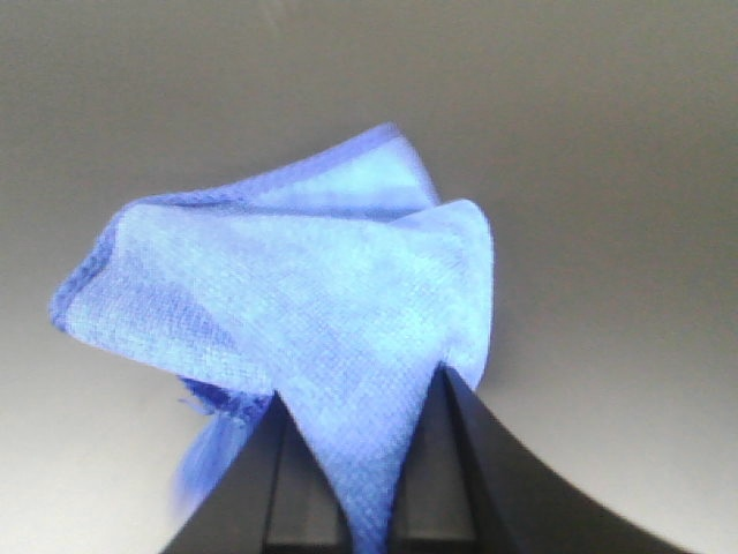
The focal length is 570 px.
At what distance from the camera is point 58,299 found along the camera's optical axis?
131 millimetres

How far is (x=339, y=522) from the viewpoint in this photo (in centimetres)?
7.6

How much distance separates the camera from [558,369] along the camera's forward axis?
0.177 m

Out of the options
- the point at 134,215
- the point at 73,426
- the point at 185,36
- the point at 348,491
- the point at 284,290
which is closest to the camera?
the point at 348,491

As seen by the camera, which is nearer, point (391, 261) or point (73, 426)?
point (391, 261)

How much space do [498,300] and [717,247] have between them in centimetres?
7.3

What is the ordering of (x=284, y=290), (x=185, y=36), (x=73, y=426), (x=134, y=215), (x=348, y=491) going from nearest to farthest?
1. (x=348, y=491)
2. (x=284, y=290)
3. (x=134, y=215)
4. (x=73, y=426)
5. (x=185, y=36)

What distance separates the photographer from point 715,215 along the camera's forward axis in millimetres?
186

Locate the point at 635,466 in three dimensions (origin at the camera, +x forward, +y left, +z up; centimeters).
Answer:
(17.2, -8.0, -6.3)

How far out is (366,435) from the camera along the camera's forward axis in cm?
8.8

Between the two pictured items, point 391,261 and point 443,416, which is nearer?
point 443,416

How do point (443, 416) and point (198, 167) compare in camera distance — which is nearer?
point (443, 416)

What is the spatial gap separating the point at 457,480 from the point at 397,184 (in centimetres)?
14.6

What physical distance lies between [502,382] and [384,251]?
77 mm

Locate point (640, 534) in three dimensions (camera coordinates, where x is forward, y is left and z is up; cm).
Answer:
(6.4, -3.0, -3.1)

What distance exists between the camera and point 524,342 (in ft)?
0.583

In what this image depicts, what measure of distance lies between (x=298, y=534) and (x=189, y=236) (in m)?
0.076

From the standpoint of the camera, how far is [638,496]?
171 mm

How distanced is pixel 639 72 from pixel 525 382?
110 mm

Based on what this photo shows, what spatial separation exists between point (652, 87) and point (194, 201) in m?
0.155

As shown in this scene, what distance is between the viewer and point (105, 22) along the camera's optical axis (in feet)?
0.627

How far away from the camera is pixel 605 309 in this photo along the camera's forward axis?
0.180 meters

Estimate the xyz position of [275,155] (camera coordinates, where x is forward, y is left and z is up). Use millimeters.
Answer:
(184, 30, 33)
